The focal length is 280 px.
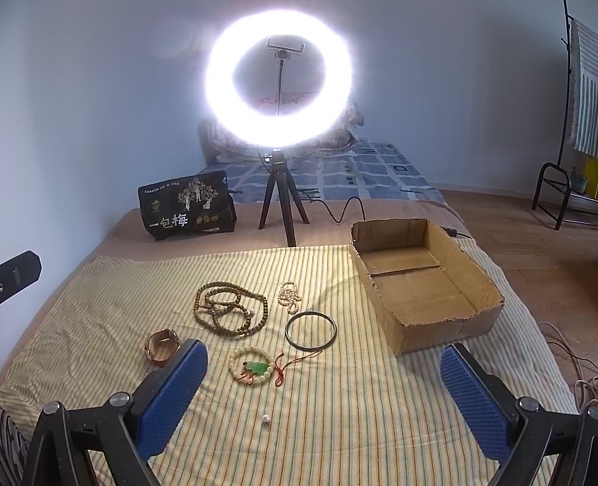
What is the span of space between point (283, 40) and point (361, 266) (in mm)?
420

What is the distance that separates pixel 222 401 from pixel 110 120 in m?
0.820

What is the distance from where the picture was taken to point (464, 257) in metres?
0.397

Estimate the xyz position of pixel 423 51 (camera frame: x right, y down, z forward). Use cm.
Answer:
(74.3, -122.1, 134.3)

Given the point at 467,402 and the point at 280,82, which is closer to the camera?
the point at 467,402

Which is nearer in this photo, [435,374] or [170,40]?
[435,374]

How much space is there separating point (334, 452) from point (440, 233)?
0.402 meters

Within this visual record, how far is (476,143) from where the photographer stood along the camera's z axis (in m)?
1.574

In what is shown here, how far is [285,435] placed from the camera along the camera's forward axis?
0.244m

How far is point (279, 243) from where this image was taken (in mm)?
594

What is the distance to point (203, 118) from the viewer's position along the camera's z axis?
125.6 centimetres

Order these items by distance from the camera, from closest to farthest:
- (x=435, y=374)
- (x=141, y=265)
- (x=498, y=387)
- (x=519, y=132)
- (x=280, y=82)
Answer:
(x=498, y=387) → (x=435, y=374) → (x=280, y=82) → (x=141, y=265) → (x=519, y=132)

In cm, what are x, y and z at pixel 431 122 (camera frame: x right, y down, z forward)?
(84.5, -80.4, 157.5)

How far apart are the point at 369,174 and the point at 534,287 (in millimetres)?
820

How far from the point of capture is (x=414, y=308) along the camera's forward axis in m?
0.381

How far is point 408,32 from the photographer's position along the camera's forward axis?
1.292 m

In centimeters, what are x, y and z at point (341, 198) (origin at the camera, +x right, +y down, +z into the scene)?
(12.4, -13.3, 82.0)

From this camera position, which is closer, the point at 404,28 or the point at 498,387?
the point at 498,387

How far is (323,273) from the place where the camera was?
480mm

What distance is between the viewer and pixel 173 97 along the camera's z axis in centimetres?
97.6

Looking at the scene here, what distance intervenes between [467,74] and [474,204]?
88.7cm

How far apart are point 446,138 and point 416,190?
3.534 feet

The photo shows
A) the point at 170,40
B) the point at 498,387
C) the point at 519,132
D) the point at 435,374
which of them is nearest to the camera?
the point at 498,387
